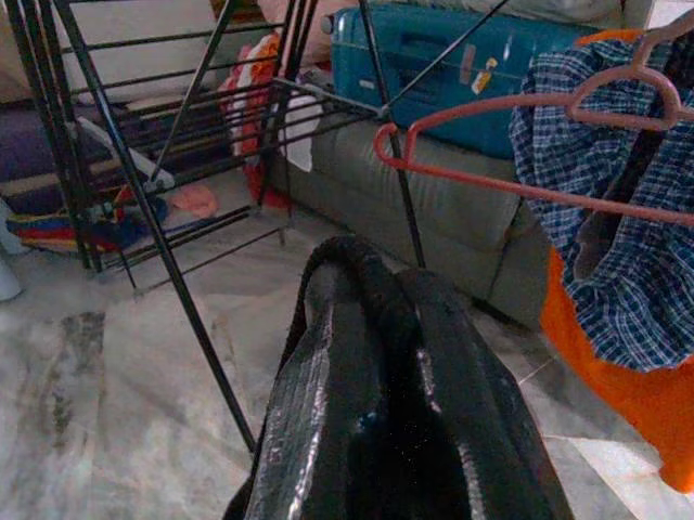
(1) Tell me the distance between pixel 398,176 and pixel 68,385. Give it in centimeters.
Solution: around 88.8 cm
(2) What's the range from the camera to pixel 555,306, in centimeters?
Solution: around 71.1 cm
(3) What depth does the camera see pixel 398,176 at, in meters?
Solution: around 1.101 m
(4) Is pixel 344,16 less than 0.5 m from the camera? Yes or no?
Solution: no
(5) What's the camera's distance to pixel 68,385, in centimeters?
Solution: around 95.4 cm
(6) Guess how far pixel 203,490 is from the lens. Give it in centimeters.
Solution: around 79.1 cm
